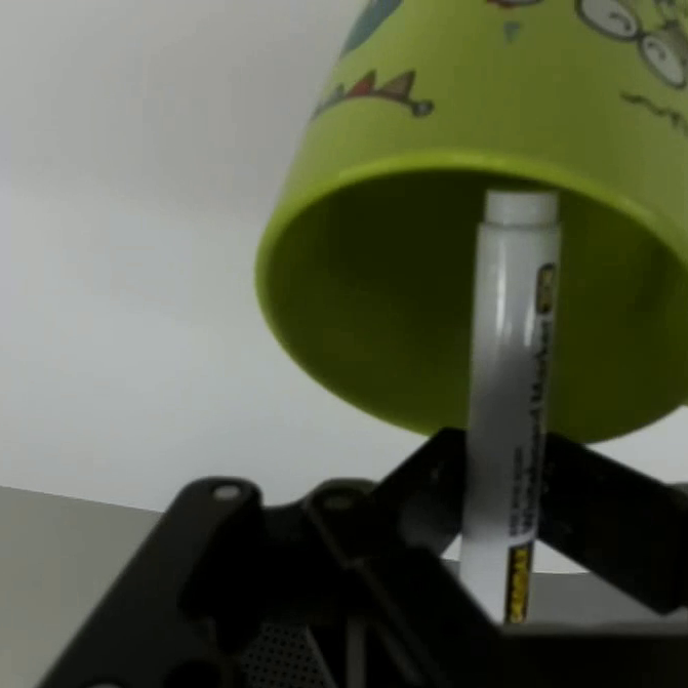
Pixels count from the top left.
For the white marker, the width is 0.5 in.
